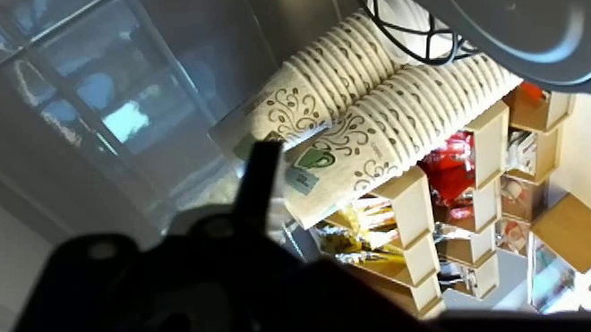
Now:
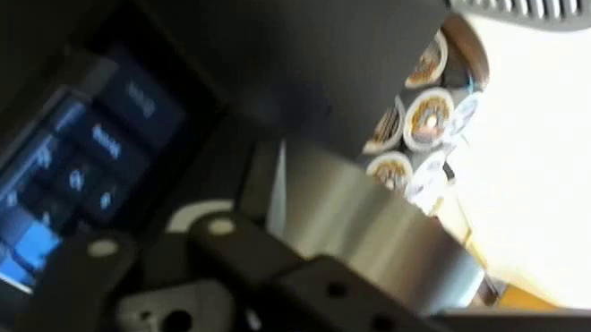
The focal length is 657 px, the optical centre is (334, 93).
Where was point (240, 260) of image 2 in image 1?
on the gripper
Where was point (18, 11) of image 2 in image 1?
out of view
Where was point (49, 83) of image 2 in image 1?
out of view
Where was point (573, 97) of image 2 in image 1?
out of view
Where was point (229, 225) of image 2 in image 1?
on the gripper
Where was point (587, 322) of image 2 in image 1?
on the gripper
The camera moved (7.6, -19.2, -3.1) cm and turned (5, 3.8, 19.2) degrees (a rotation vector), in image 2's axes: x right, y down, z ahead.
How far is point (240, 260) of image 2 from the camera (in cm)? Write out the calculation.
Match in image 1: it moves with the camera, so can't triangulate
Depth ≈ 10.5 cm
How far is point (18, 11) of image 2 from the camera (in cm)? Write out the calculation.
Match in image 1: out of view, so can't triangulate
Depth ≈ 25.4 cm
